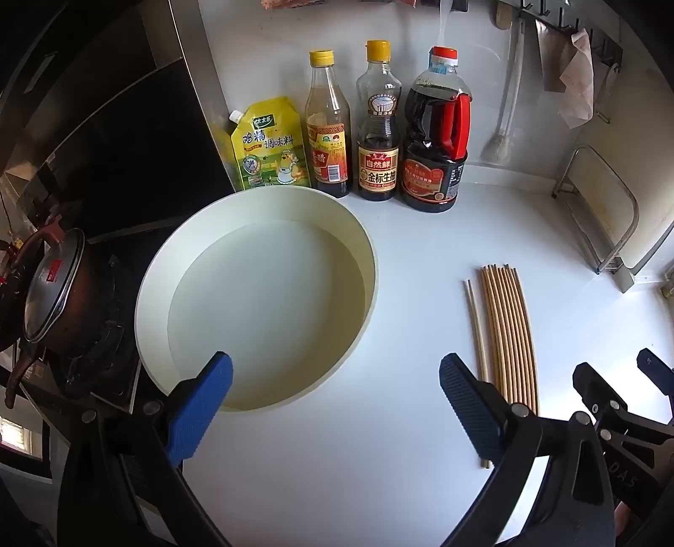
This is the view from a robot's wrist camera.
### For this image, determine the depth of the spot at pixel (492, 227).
36.8 cm

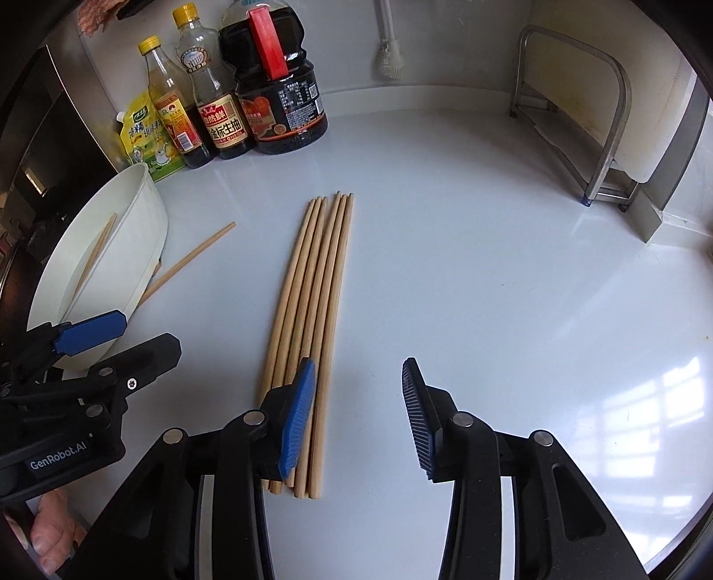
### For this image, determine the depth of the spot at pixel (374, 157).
27.0 cm

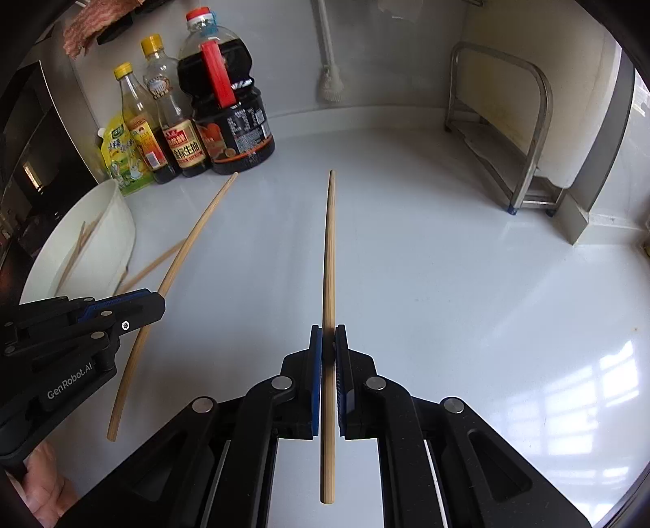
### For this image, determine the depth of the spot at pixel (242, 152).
29.8 cm

